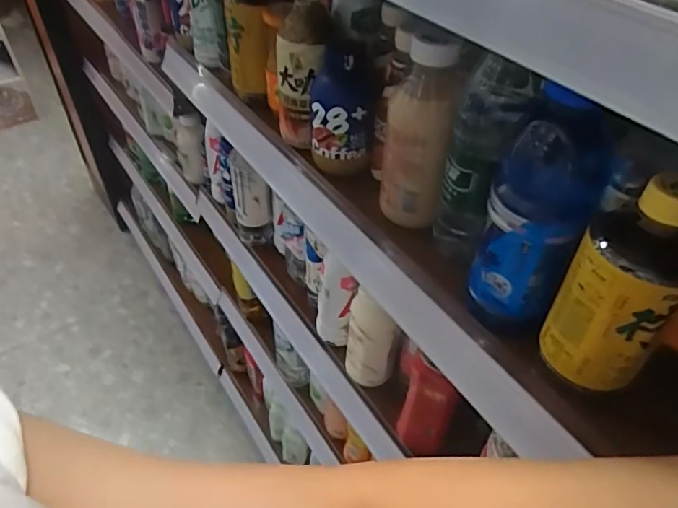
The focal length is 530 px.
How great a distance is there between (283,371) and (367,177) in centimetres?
66.0

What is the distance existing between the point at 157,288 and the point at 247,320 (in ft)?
3.59

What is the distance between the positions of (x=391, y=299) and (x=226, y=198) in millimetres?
604

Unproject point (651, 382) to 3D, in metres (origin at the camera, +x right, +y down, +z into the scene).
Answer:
(0.251, 0.103, 0.430)

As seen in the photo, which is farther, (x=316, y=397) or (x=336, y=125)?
(x=316, y=397)

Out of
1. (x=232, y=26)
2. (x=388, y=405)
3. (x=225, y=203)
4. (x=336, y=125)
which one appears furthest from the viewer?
(x=225, y=203)

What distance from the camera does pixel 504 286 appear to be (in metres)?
0.40

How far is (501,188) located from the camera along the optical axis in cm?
37.8

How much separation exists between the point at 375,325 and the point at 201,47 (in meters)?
0.52

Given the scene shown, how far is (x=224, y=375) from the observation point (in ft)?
5.39

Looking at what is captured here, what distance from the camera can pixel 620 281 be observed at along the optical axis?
31.3 cm

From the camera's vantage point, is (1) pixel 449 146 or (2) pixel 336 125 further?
(2) pixel 336 125

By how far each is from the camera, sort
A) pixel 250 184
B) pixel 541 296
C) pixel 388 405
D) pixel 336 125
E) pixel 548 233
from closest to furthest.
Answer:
pixel 548 233 < pixel 541 296 < pixel 336 125 < pixel 388 405 < pixel 250 184

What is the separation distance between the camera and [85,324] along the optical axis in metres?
1.94

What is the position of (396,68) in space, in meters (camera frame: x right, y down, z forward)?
(0.055, -0.179, 0.506)

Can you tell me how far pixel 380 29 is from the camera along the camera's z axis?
54.7 cm

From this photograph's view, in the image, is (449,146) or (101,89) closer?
(449,146)

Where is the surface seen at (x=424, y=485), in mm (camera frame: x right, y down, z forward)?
(50, 135, 309)

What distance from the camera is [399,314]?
1.617 ft

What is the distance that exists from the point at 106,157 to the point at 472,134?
197.4 centimetres

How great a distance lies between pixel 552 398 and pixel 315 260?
400 millimetres

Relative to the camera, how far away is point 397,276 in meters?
0.48

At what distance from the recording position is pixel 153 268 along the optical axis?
2332mm
